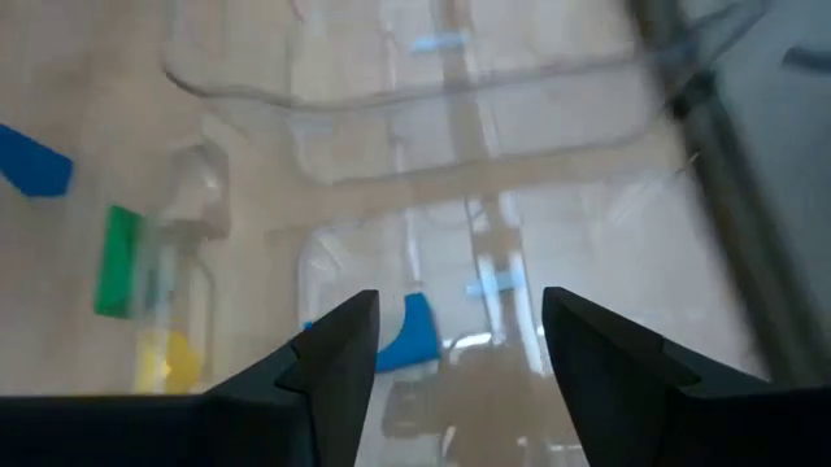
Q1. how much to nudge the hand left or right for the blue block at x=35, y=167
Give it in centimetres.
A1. 25.5 cm left

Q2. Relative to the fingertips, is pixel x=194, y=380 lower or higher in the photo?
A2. lower

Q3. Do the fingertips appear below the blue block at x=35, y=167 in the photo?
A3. yes

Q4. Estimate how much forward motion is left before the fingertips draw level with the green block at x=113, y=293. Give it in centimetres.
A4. approximately 10.1 cm

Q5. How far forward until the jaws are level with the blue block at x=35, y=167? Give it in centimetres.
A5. approximately 16.8 cm

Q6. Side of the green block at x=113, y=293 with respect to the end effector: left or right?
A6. left

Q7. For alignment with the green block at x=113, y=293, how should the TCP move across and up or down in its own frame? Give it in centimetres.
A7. 17.3 cm left, 5.2 cm down

